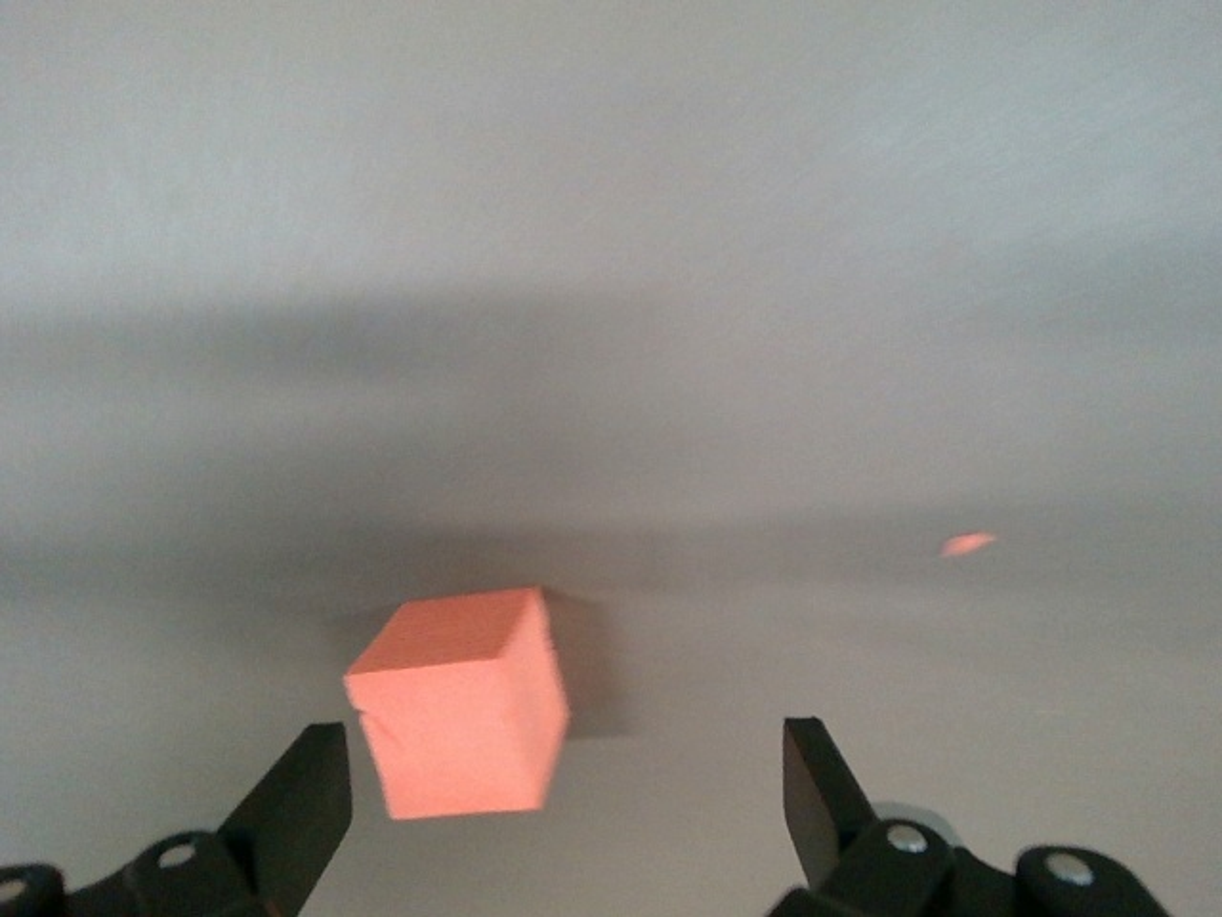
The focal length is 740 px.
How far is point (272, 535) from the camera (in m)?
0.31
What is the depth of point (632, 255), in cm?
26.7
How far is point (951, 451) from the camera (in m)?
0.27
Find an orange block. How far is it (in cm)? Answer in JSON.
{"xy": [455, 692], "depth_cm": 24.0}
